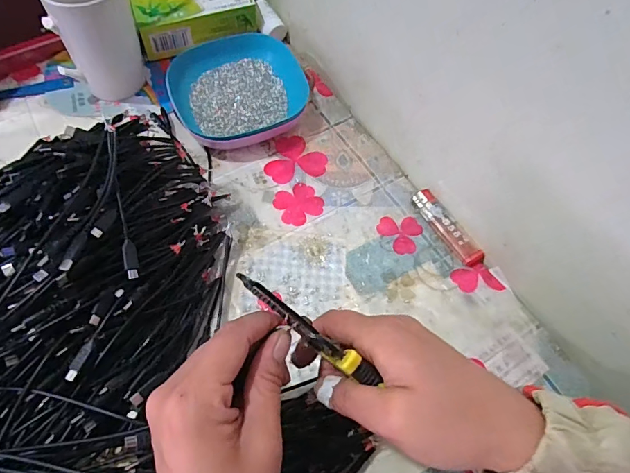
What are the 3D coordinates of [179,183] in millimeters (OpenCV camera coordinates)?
(-119, -46, 368)

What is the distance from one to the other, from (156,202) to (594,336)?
14.17 inches

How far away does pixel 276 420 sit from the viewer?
22.3 centimetres

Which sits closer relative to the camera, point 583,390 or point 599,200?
point 599,200

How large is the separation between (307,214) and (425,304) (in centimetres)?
13.6

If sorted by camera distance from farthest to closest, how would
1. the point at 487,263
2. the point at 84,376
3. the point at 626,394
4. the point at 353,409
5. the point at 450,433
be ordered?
the point at 487,263, the point at 626,394, the point at 84,376, the point at 353,409, the point at 450,433

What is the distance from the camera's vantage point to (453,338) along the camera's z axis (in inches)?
14.77

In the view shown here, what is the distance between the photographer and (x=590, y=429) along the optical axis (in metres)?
0.23

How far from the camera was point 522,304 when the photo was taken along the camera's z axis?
393mm

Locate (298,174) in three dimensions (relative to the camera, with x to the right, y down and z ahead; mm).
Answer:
(-18, -64, 444)

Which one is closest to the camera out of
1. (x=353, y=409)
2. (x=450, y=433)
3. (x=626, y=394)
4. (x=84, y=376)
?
(x=450, y=433)

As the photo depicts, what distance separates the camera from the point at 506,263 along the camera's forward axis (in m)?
0.39

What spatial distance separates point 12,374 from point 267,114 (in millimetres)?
331

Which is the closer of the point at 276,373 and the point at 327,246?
the point at 276,373

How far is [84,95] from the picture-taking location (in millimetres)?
468

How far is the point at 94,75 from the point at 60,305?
0.895 feet

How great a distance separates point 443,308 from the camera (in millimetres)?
387

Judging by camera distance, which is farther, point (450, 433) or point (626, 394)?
point (626, 394)

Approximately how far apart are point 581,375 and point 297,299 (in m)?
0.24

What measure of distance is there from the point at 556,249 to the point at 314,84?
1.021 feet

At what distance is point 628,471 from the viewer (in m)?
0.21

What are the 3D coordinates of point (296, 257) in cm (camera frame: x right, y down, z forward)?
(-1.7, 2.0, 40.0)

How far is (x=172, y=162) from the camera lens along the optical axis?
377mm
